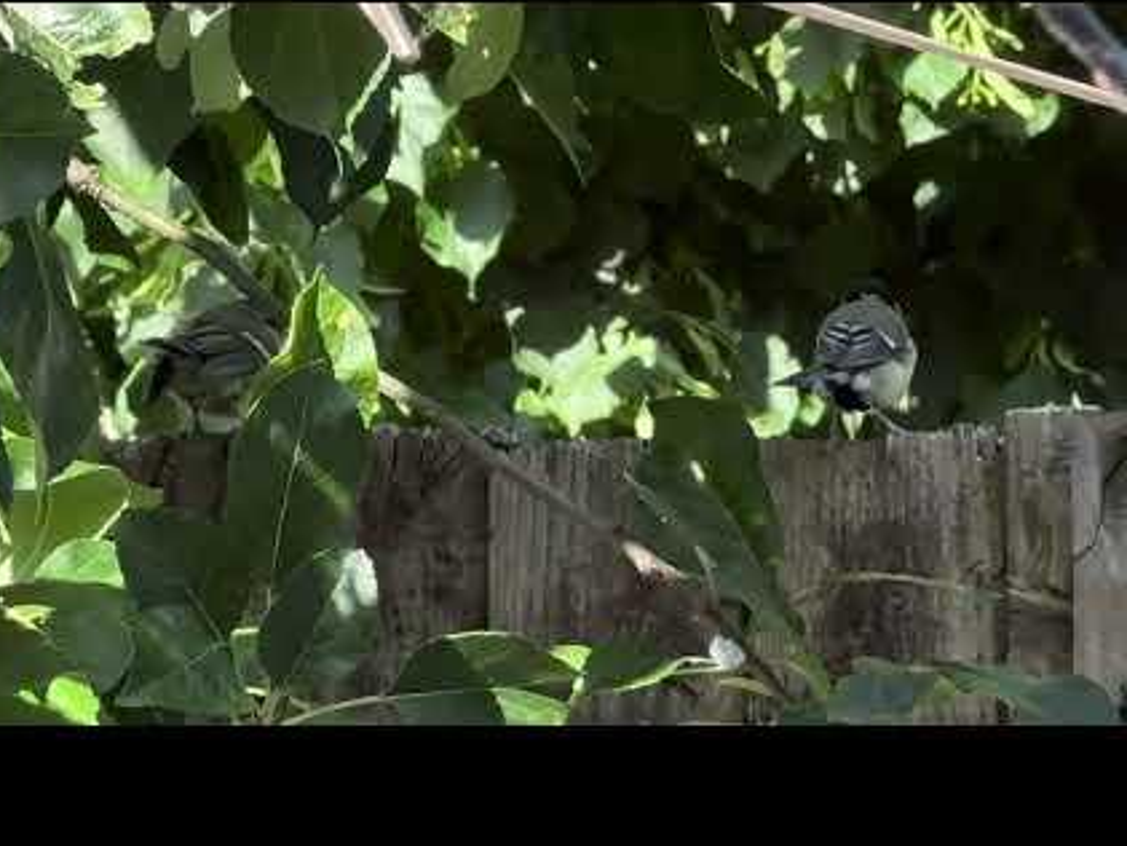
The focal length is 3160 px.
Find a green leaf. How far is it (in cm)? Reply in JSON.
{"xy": [41, 344], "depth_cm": 126.7}
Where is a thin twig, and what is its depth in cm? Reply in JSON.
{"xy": [416, 402], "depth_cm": 151.1}
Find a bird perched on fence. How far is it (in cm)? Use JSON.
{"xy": [863, 357], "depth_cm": 242.1}
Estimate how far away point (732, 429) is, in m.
1.272
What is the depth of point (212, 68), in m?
1.449
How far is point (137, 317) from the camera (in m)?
2.705
